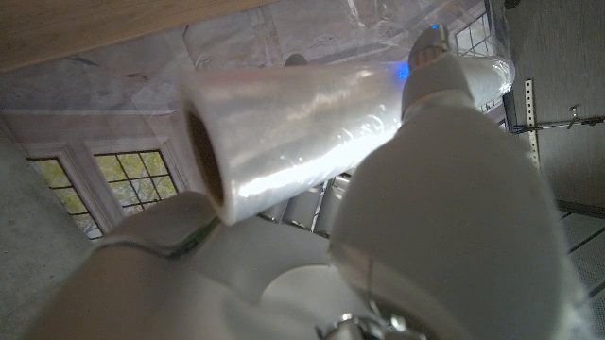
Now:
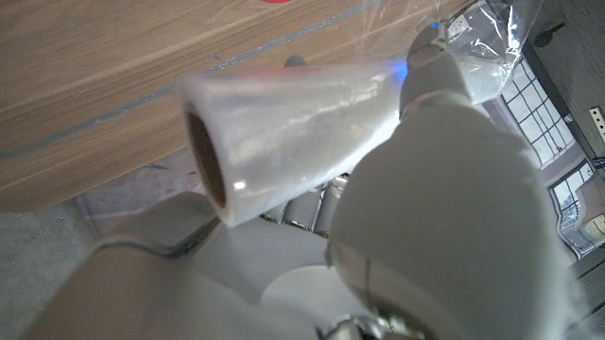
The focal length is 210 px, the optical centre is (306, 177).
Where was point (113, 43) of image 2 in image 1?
out of view
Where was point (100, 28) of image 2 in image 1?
out of view
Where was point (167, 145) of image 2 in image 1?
[95, 34]
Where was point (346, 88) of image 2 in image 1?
moved
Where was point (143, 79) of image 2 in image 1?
out of view
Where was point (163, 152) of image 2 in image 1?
[89, 42]
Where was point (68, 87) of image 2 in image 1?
out of view
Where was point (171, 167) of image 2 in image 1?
[103, 64]
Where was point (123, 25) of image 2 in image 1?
out of view
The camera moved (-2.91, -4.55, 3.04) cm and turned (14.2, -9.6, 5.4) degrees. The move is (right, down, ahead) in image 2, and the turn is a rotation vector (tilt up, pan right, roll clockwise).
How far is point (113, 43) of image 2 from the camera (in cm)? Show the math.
In image 1: out of view, so can't triangulate
Estimated depth ≈ 30.2 cm
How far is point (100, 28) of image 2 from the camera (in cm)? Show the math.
In image 1: out of view, so can't triangulate
Estimated depth ≈ 28.0 cm
